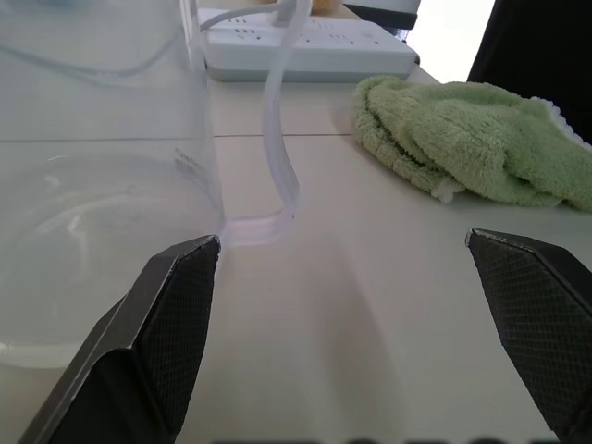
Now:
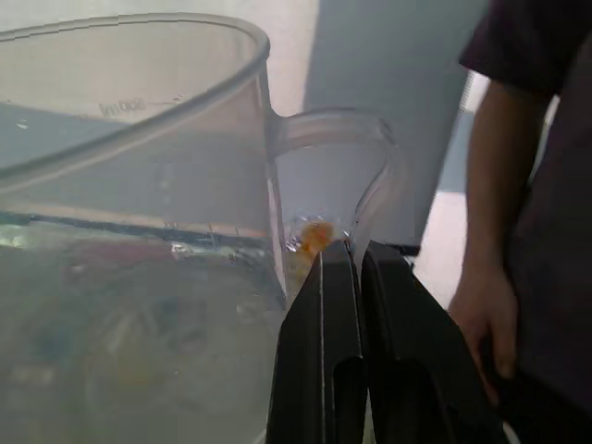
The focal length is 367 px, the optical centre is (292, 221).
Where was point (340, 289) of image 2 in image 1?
on the gripper
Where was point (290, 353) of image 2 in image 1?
on the gripper
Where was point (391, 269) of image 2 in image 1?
on the gripper
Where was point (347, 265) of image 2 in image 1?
on the gripper
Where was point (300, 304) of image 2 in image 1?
on the gripper
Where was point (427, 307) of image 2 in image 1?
on the gripper
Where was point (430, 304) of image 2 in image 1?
on the gripper
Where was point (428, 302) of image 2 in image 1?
on the gripper
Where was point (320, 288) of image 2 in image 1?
on the gripper
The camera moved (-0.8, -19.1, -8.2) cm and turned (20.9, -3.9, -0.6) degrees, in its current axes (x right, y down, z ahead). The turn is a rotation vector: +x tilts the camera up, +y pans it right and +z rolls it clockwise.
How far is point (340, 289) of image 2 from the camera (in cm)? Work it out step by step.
In image 1: it moves with the camera, so can't triangulate
Estimated depth: about 7.4 cm
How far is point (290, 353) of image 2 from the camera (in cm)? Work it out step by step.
In image 1: it moves with the camera, so can't triangulate
Estimated depth: about 6.2 cm
